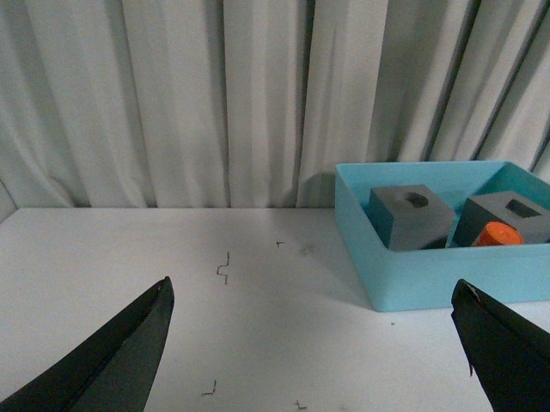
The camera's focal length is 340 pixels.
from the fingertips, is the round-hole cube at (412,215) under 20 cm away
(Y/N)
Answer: N
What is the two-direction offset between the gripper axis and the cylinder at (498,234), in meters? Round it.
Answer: right: 0.28 m, then down: 0.18 m
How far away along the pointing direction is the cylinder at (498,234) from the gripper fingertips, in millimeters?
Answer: 286 mm
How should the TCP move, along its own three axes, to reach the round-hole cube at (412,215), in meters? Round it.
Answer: right: 0.18 m, then down: 0.17 m, then forward: 0.32 m
